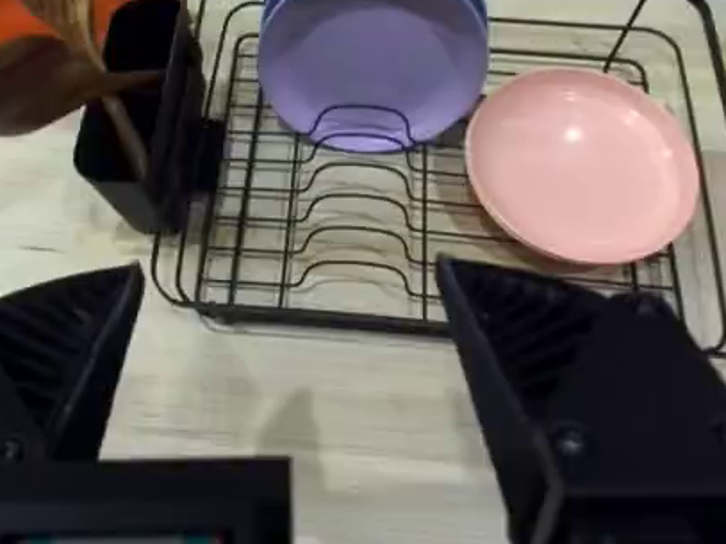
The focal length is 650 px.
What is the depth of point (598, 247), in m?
0.491
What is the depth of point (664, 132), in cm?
51.7
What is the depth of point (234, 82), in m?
0.594
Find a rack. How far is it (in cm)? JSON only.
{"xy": [314, 238], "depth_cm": 53.2}
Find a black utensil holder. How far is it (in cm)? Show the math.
Location: (152, 43)
Endpoints: (130, 224), (185, 5)
Apparent size = sqrt((185 - 130)^2 + (224 - 5)^2) = 226 px
Actual size: about 16.3 cm
Distance from the camera = focal length * actual size / apparent size = 650 * 16.3 / 226 = 46.9 cm
